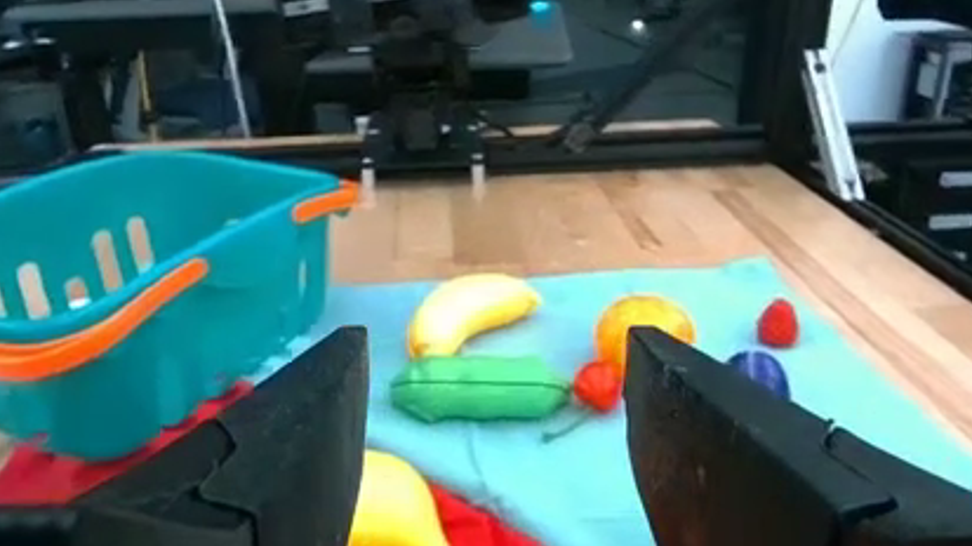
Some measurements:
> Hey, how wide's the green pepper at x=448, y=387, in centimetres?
approx. 3 cm
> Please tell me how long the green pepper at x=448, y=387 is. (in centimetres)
approx. 9 cm
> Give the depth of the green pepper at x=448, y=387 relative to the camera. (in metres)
approx. 0.38 m
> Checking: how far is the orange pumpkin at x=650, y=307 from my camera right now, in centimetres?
approx. 41 cm
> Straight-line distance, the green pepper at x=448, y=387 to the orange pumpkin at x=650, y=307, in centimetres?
approx. 12 cm
